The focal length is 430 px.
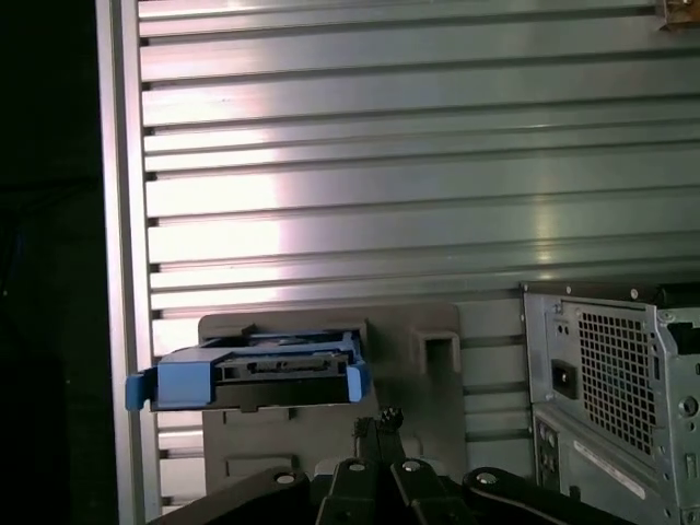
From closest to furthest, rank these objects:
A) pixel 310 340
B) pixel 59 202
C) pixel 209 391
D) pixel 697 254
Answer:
1. pixel 209 391
2. pixel 310 340
3. pixel 697 254
4. pixel 59 202

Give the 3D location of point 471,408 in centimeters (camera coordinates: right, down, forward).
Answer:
(10.3, 11.9, 36.4)

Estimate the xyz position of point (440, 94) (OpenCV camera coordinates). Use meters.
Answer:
(0.077, -0.148, 0.370)

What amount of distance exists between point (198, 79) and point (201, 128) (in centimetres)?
4.4

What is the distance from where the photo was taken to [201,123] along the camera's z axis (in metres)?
0.373

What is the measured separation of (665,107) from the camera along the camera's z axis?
1.209 feet

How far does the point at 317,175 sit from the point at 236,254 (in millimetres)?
96

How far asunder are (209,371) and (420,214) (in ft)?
0.739

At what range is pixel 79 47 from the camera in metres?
1.218

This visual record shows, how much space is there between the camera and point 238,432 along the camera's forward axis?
1.164ft

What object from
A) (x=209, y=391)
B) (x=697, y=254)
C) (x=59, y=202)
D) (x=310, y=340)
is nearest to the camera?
(x=209, y=391)

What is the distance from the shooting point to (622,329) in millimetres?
247

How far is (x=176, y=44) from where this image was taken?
14.74 inches

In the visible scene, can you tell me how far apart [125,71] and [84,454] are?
118.6 centimetres

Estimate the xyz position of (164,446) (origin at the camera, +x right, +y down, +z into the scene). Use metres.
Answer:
(-0.158, 0.153, 0.365)

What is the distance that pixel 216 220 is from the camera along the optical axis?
371 mm

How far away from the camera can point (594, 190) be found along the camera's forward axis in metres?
0.368

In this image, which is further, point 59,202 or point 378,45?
point 59,202

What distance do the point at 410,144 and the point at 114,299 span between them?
28.7 centimetres

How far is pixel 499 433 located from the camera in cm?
36.3

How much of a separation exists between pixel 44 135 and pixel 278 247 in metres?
1.218

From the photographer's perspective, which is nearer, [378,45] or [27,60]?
[378,45]

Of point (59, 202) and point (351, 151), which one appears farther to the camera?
point (59, 202)
